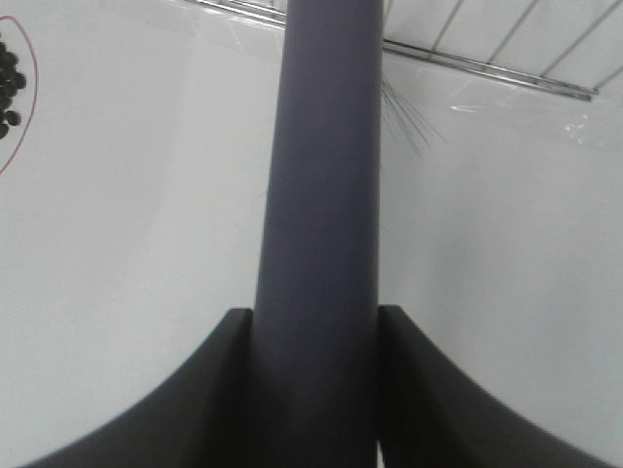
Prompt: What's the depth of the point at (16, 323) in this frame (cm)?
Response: 30.5 cm.

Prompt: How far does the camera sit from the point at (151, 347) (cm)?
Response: 30.6 cm.

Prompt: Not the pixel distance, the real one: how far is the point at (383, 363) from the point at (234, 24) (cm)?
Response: 28.9 cm.

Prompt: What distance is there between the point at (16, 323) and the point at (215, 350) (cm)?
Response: 27.1 cm.

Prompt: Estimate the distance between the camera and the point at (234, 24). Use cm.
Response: 33.4 cm.

